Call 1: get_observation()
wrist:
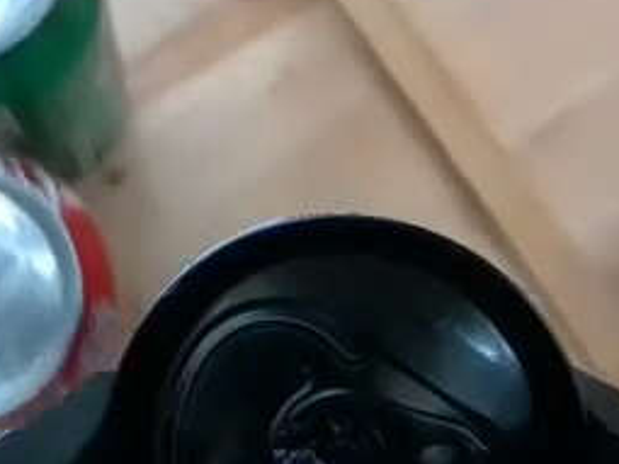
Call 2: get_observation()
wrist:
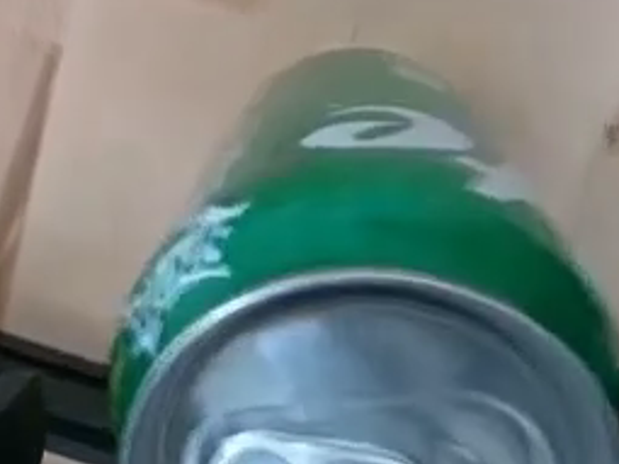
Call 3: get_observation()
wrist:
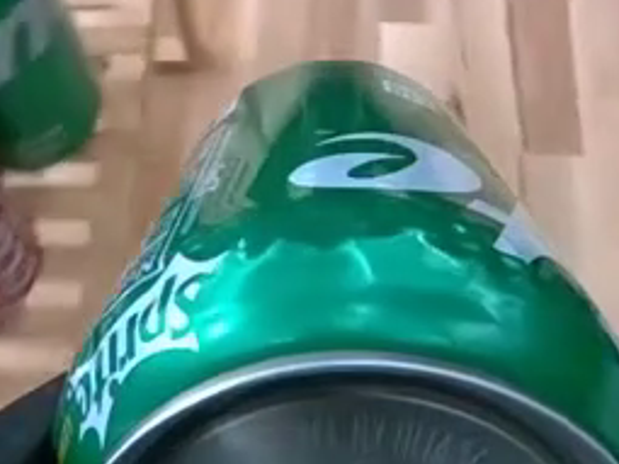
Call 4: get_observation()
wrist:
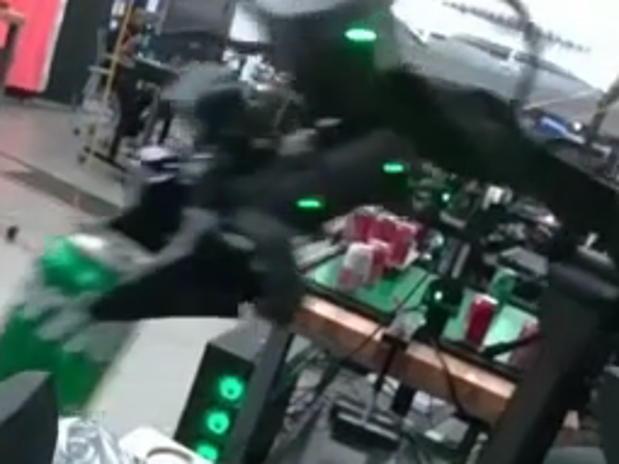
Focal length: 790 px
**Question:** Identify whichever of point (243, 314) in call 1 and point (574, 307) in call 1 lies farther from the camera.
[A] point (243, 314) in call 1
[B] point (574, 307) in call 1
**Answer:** B

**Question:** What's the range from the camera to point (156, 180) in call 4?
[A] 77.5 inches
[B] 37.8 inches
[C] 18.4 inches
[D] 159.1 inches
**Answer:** C

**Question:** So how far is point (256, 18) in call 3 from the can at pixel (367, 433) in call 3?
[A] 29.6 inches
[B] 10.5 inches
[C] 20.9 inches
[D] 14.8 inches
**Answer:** C

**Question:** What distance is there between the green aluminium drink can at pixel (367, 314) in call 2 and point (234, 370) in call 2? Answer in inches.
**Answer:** 0.6 inches

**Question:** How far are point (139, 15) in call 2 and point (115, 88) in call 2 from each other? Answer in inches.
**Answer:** 0.7 inches

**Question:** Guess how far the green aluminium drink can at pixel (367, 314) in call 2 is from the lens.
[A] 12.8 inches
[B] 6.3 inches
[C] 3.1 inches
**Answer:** C

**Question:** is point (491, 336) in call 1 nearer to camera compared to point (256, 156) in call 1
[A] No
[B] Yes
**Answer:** B

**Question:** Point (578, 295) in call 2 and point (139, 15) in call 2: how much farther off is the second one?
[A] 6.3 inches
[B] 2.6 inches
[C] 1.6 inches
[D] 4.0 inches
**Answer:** D

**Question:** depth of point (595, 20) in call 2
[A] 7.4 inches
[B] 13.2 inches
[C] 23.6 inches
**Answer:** A

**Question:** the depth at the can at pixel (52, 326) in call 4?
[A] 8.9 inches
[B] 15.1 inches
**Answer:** B

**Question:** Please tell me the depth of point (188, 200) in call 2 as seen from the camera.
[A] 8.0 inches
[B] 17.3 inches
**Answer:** A

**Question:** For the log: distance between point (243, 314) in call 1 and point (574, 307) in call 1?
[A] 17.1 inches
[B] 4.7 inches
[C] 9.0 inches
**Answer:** C

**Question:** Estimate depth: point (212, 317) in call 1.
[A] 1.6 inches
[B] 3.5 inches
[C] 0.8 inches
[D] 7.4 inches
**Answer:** B

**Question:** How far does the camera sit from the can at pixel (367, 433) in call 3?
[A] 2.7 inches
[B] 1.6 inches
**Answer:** A

